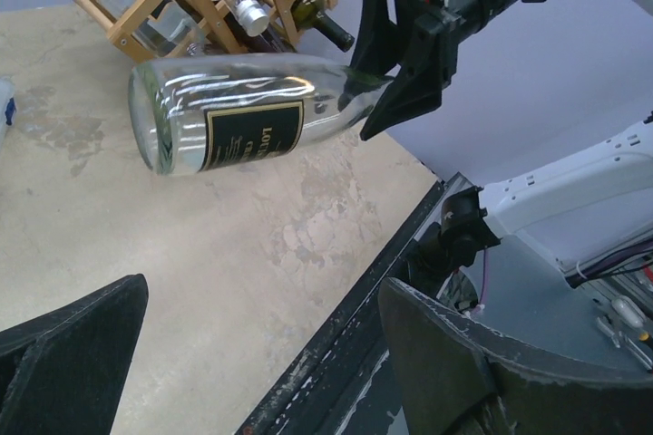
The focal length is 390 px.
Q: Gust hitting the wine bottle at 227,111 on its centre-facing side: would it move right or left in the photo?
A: Left.
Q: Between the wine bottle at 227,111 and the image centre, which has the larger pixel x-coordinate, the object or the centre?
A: The centre.
